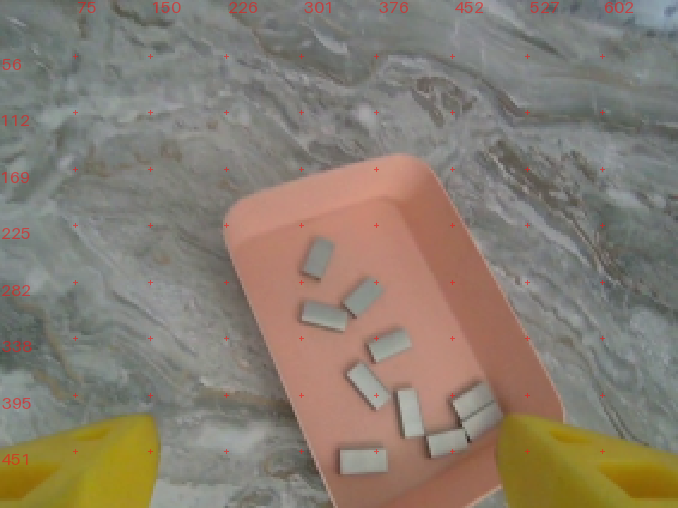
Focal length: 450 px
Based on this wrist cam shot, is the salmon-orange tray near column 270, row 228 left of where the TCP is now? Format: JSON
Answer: {"answer": true}
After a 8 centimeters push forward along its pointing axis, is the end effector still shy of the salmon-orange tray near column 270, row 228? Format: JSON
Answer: {"answer": true}
